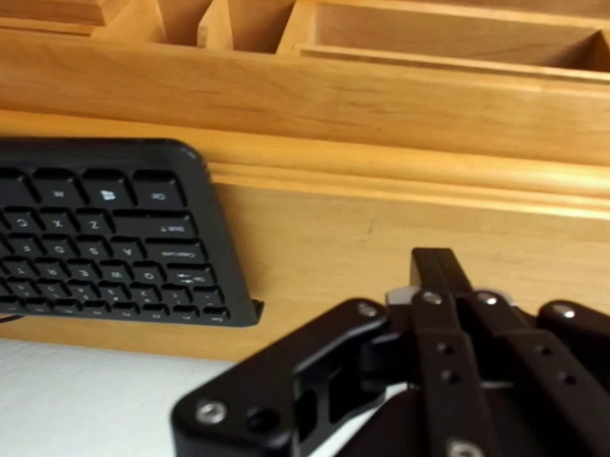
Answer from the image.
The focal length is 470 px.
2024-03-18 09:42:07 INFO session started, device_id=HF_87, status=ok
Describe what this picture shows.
A black keyboard lies upside down on a light wooden surface below a wooden organizer with compartments, with a black robotic gripper at the lower right.

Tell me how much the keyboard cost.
The photo can't tell me what the keyboard cost.

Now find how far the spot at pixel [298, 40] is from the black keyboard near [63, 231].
They're about 0.234 m apart.

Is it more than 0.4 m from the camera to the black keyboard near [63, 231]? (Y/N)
N

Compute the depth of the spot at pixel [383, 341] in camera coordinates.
About 0.118 m from the camera.

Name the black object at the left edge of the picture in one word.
Keyboard

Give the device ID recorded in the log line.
HF_87

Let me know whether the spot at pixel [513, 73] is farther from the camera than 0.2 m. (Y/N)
Y

